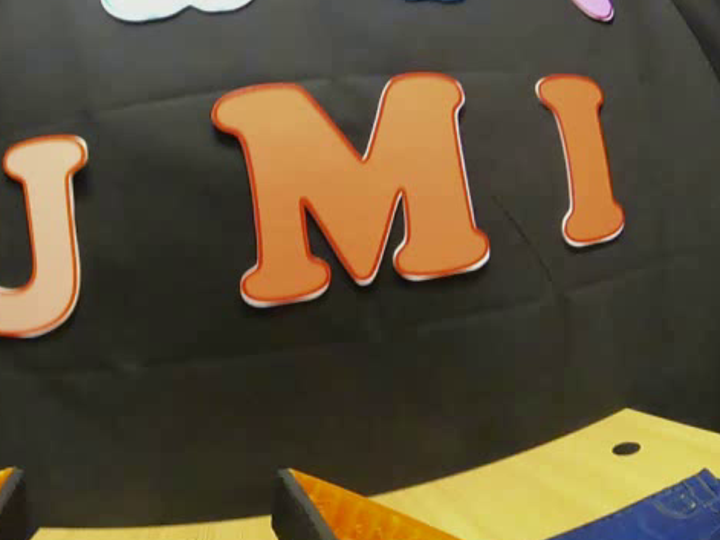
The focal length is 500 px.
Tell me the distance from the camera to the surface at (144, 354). 0.646 m
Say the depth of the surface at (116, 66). 0.594 m
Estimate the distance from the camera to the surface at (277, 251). 0.667 m
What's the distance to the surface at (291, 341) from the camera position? 0.698 m
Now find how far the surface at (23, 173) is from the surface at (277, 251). 0.395 m
